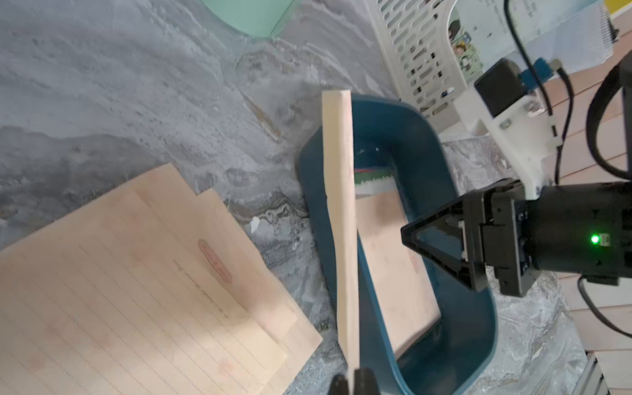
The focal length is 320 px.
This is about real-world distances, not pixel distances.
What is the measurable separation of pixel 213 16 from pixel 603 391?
0.830m

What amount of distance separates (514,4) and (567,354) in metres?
0.523

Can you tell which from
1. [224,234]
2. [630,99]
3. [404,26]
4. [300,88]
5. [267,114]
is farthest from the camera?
[404,26]

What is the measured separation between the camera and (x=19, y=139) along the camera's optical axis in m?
0.196

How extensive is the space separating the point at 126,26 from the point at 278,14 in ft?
0.395

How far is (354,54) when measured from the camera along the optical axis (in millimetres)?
398

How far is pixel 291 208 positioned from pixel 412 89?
0.243 m

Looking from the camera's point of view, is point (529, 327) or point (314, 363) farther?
point (529, 327)

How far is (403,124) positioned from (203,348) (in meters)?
0.255

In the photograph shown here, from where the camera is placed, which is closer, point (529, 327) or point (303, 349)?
point (303, 349)

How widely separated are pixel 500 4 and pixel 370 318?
0.372m

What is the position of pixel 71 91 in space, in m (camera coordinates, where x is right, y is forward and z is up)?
(-0.149, 0.218, 0.062)

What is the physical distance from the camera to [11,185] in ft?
0.616

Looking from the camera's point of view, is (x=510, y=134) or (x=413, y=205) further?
(x=413, y=205)

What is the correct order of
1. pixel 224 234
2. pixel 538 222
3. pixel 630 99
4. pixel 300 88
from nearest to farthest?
pixel 630 99
pixel 538 222
pixel 224 234
pixel 300 88

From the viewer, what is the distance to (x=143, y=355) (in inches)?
7.51

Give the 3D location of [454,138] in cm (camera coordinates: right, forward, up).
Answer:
(21.0, 45.6, 8.3)

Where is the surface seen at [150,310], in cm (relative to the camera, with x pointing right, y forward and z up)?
(-9.6, 19.9, -6.3)

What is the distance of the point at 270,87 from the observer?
0.306m

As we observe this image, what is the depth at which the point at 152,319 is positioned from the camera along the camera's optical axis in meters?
0.199

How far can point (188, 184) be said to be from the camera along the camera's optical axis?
0.780ft

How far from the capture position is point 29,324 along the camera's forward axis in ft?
0.567

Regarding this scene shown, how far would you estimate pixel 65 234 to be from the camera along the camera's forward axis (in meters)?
0.191
